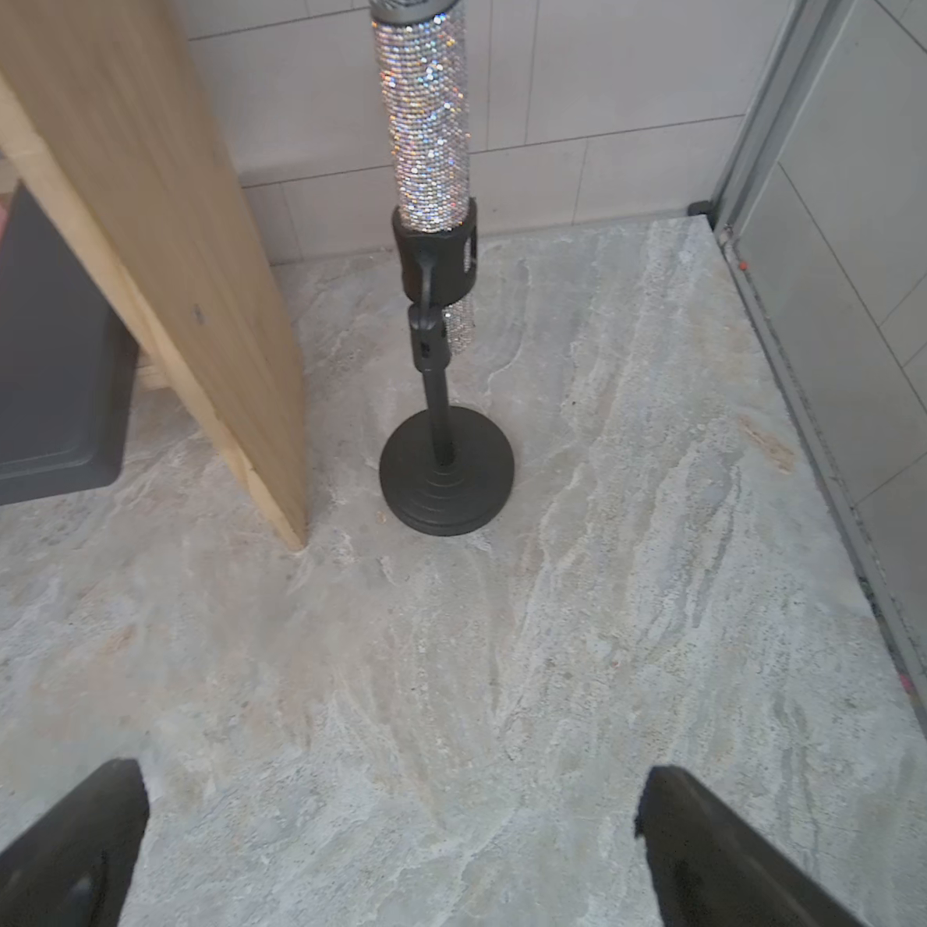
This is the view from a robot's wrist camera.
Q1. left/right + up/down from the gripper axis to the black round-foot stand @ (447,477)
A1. Right 4.2 cm, down 9.6 cm

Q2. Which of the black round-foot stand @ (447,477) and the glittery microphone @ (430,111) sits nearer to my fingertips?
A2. The glittery microphone

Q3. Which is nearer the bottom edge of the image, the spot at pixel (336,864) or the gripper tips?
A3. The spot at pixel (336,864)

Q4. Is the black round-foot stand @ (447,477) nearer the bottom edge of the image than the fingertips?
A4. No

